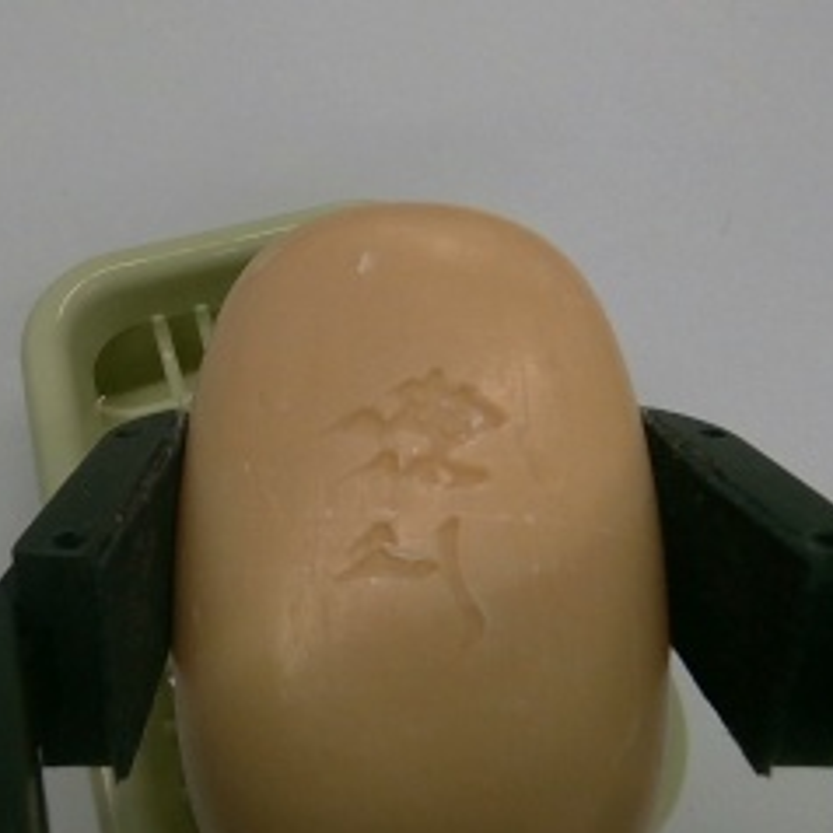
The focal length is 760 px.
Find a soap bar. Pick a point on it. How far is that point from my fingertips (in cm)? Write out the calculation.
Where the fingertips would meet: pixel (394, 470), depth ≈ 11.4 cm
Soap bar: pixel (425, 635), depth ≈ 6.9 cm
Forward = object depth - fingertip depth = 6.9 - 11.4 = -4.5 cm
Right of the fingertips ≈ -0.1 cm
Down from the fingertips ≈ 1.2 cm
Total distance = √(forward² + right² + down²) = √((-4.5)² + (-0.1)² + 1.2²) = 4.7 cm
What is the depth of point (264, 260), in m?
0.09
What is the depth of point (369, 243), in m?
0.09
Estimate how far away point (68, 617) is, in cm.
6.6
